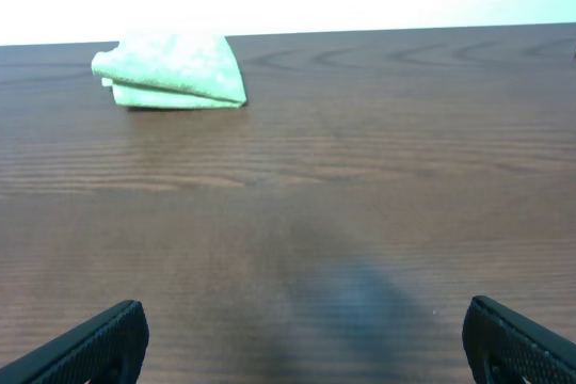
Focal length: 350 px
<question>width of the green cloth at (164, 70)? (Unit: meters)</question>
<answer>roughly 0.083 m</answer>
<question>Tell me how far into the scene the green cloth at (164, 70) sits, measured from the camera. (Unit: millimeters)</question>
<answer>roughly 375 mm</answer>
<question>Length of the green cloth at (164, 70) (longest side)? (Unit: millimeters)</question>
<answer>roughly 152 mm</answer>
